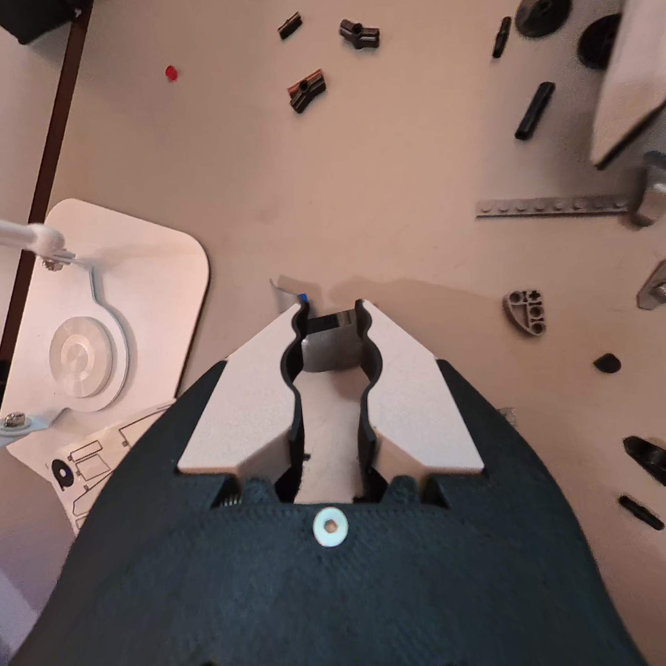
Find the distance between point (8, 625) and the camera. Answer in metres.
0.252
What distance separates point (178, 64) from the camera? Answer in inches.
8.0
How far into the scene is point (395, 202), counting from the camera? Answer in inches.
6.4
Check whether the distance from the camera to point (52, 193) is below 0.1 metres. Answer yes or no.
no
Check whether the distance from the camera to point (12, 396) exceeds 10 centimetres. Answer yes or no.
yes
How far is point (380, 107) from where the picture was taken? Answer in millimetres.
165
